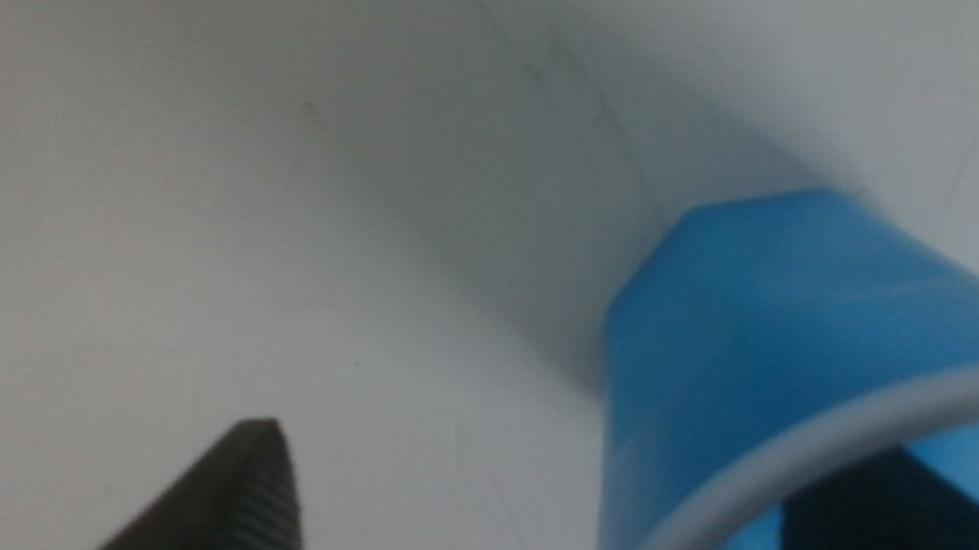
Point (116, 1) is 0.0 centimeters above the table.
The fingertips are 3.6 centimeters off the table.
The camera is 14.0 centimeters above the table.
